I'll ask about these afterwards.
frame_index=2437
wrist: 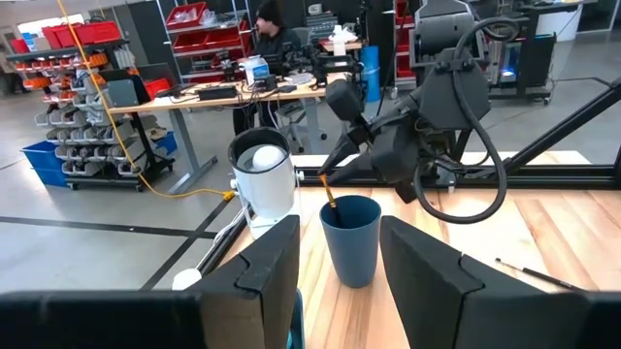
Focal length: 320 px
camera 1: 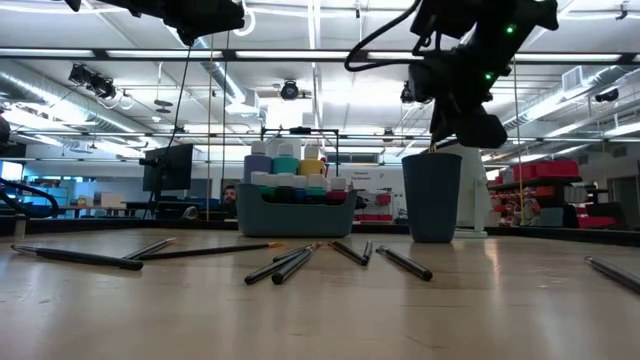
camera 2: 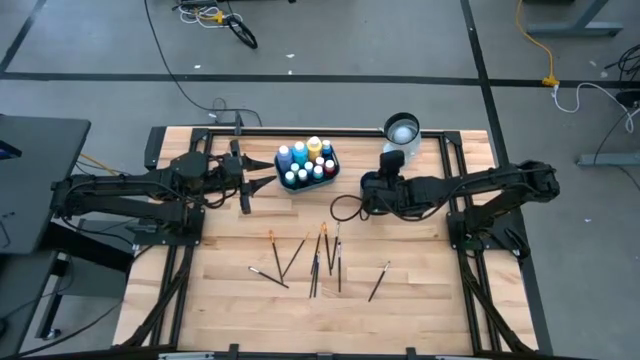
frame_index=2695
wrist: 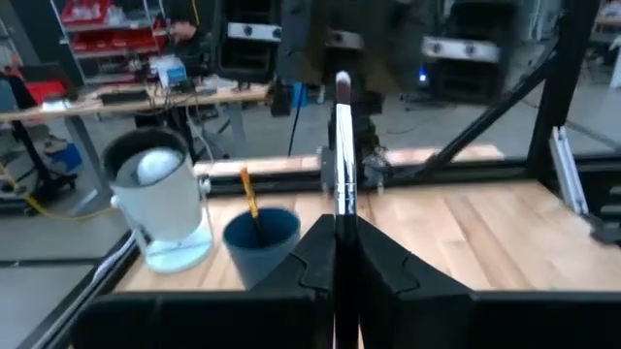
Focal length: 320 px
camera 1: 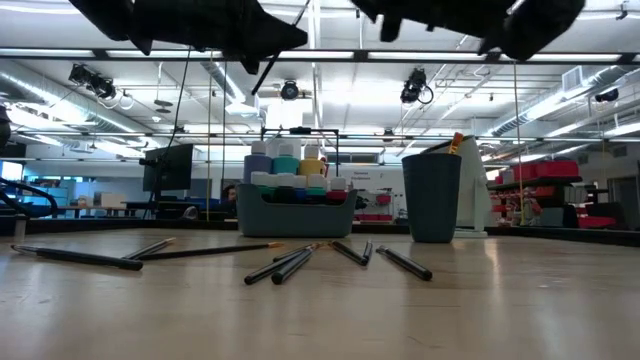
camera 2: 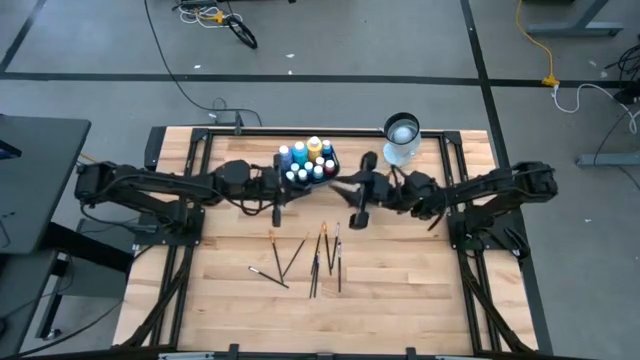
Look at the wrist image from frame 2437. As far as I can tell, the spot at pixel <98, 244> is 84 inches from the camera.
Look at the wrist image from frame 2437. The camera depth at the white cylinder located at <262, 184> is 21 inches.
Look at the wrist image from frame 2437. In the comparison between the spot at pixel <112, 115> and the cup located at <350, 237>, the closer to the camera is the cup located at <350, 237>.
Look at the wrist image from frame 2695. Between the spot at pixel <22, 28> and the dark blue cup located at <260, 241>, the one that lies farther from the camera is the spot at pixel <22, 28>.
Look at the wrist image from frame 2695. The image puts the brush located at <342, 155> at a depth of 4 inches.
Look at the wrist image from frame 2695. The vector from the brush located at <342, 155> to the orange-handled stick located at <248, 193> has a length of 11 inches.
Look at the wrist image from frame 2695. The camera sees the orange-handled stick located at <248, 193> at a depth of 14 inches.
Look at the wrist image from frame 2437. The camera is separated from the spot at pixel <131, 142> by 106 inches.
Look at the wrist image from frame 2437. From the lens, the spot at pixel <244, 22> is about 173 inches away.
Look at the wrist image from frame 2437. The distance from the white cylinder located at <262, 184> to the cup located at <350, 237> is 7 inches.
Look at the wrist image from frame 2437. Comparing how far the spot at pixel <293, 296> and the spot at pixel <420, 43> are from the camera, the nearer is the spot at pixel <293, 296>.
